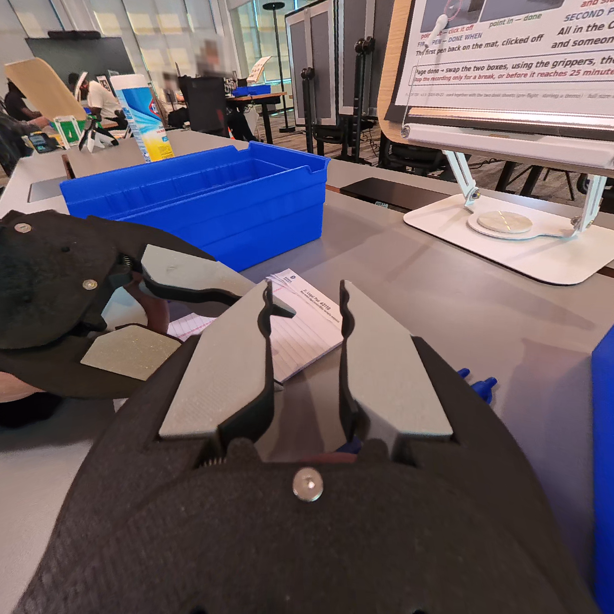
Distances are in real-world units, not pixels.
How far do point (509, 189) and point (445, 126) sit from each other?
275.1 centimetres

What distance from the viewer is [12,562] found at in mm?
136

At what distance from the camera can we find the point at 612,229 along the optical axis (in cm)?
33.2

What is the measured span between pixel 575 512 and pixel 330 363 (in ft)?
0.513

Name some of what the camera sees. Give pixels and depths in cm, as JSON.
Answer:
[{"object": "white document stand", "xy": [497, 238], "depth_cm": 33.2}, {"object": "blue bin", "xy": [199, 206], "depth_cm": 24.9}, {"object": "wipes canister", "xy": [142, 116], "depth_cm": 69.7}]

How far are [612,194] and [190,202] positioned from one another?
1.994 metres

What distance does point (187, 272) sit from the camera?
15.7cm

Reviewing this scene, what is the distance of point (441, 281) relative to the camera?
283 mm

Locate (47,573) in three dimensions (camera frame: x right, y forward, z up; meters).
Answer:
(-0.042, 0.042, -0.043)

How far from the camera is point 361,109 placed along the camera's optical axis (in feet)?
2.464

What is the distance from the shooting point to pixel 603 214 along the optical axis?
0.363 meters

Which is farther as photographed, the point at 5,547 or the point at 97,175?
the point at 97,175

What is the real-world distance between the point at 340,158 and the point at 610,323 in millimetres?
3050

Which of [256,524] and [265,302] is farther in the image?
[265,302]

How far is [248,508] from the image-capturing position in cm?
4.6

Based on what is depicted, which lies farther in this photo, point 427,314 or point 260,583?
point 427,314

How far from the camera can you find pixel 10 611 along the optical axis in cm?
12.3

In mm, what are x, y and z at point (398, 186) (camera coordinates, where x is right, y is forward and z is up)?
(182, 512, 239)
